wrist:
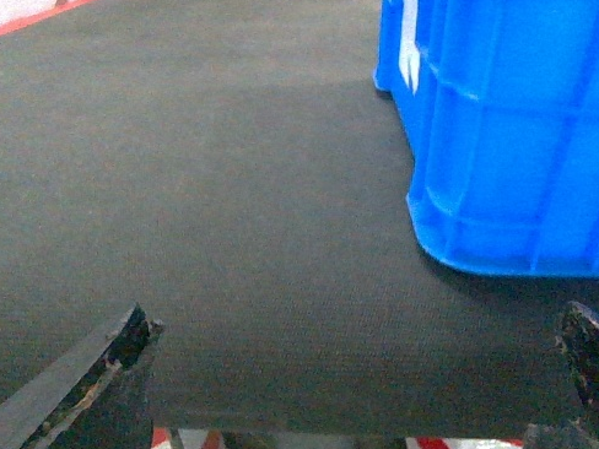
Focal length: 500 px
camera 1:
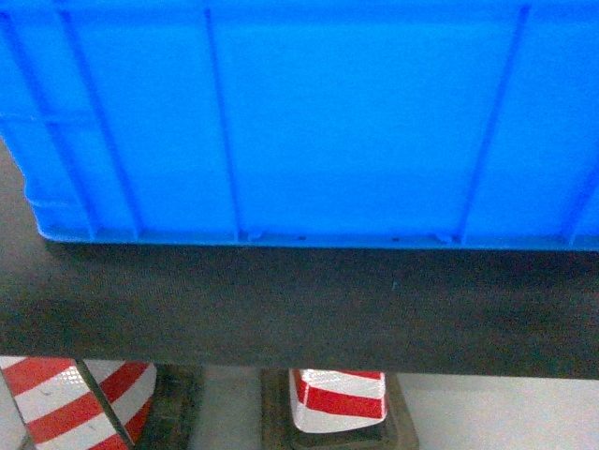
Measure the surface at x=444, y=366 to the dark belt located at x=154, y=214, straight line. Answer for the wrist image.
about 18.4cm
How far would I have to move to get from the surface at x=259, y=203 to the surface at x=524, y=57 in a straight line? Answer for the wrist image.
about 17.1cm
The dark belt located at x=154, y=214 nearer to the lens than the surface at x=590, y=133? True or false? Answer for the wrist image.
false
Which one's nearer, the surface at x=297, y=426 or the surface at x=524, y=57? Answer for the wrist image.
the surface at x=524, y=57
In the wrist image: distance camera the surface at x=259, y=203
about 30.4cm
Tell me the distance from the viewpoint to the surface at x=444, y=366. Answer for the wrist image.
about 21.2cm
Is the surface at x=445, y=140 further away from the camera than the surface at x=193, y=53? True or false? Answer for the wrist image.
false
